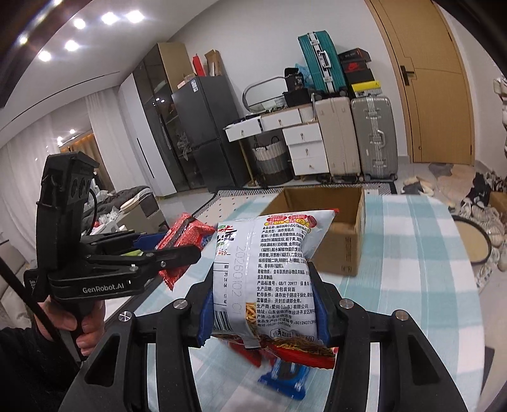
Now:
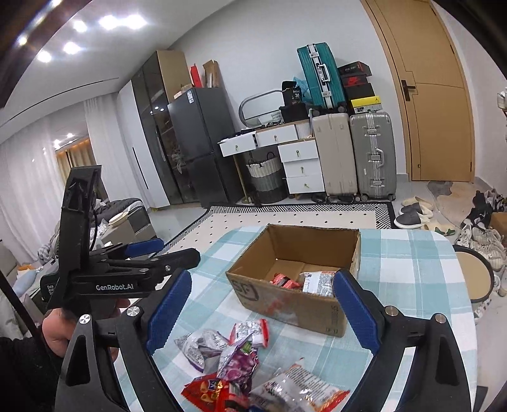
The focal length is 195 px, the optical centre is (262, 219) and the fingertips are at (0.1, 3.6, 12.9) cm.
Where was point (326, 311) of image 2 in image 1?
[340, 249]
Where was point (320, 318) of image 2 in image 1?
[335, 258]
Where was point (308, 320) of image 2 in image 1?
[324, 262]
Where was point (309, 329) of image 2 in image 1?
[325, 271]
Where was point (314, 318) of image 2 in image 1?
[329, 259]
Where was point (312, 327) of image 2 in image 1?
[328, 268]
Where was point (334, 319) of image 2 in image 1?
[348, 255]
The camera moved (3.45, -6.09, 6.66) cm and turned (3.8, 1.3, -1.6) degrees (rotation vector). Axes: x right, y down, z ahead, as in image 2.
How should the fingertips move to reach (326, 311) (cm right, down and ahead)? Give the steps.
Same point in image 1: (340, 249)
Lens distortion: too large to triangulate
Depth: about 24.5 cm
Right of the camera: about 9.1 cm
Down from the camera: about 13.2 cm
From the fingertips = (right, down, depth) - fingertips = (9.1, 13.2, 24.5) - (0.1, 3.6, 12.9) = (9.0, 9.6, 11.6) cm
Would the fingertips close on that exact spot? no
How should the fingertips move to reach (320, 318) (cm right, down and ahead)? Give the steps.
Same point in image 1: (335, 258)
Lens distortion: too large to triangulate
Depth: about 26.0 cm
Right of the camera: about 8.8 cm
Down from the camera: about 15.0 cm
From the fingertips = (right, down, depth) - fingertips = (8.8, 15.0, 26.0) - (0.1, 3.6, 12.9) = (8.7, 11.4, 13.1) cm
Would the fingertips close on that exact spot? no
